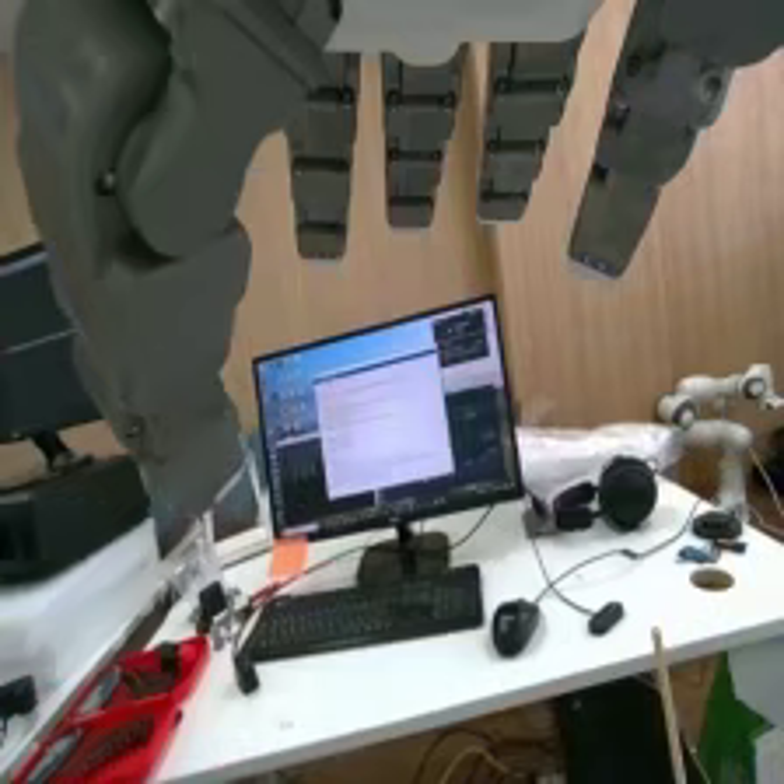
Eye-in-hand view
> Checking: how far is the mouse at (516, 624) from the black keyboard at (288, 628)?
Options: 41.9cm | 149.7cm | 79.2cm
41.9cm
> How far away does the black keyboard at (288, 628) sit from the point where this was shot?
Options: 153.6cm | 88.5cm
88.5cm
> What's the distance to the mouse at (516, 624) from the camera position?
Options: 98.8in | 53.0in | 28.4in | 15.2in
28.4in
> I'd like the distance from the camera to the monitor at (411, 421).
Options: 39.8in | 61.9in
39.8in
